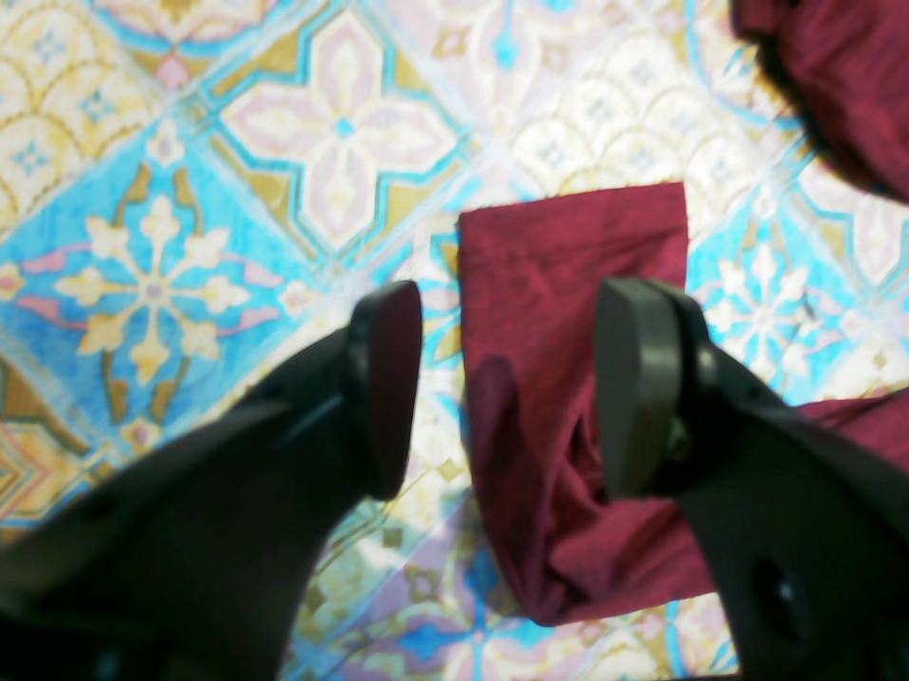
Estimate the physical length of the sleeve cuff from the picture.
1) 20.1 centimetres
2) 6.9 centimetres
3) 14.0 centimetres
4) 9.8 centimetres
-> 4) 9.8 centimetres
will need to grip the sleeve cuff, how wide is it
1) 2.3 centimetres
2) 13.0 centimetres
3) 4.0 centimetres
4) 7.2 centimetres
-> 1) 2.3 centimetres
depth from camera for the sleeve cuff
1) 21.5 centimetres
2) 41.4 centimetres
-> 1) 21.5 centimetres
